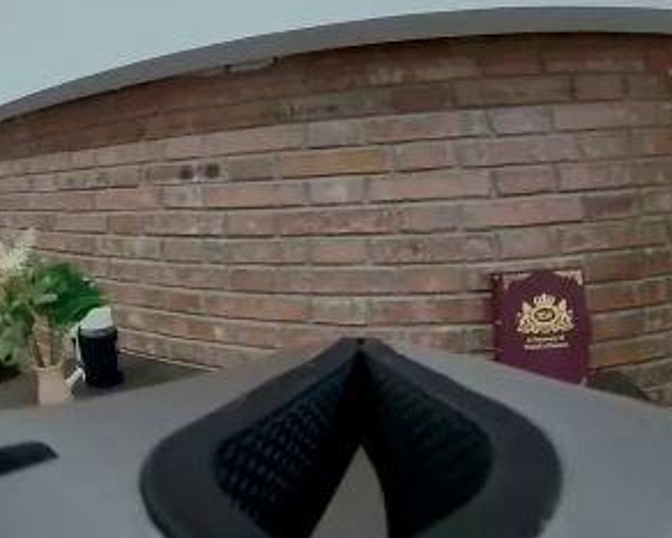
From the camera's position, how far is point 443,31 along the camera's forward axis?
1.622ft

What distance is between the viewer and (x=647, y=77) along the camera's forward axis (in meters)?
0.468

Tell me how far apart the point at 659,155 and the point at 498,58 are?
1.268 ft

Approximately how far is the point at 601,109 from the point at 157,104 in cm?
100.2

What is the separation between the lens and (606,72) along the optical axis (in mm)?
491

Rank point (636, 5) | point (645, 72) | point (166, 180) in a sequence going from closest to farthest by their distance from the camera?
point (636, 5) → point (645, 72) → point (166, 180)

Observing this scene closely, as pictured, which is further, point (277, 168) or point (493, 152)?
point (277, 168)

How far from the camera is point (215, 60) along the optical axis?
0.608m

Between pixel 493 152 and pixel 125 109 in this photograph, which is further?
pixel 125 109

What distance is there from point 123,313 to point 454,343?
31.21 inches

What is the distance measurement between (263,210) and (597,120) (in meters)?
0.699

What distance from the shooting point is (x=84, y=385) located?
2.152 ft

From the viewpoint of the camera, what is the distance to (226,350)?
78.5 centimetres

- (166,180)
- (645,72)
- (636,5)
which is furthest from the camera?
(166,180)

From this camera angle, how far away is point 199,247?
0.765m

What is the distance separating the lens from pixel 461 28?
1.578ft

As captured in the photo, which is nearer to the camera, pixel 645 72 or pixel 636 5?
pixel 636 5

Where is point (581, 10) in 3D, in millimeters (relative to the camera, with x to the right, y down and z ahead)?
(412, -404, 384)

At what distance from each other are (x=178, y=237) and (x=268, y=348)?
320mm

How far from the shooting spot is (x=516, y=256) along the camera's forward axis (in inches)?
23.79

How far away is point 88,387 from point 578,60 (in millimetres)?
1188

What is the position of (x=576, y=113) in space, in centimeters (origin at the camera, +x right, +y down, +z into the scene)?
(46.3, -27.3, 52.6)

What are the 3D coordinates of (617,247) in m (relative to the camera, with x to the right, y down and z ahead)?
(0.534, -0.011, 0.553)
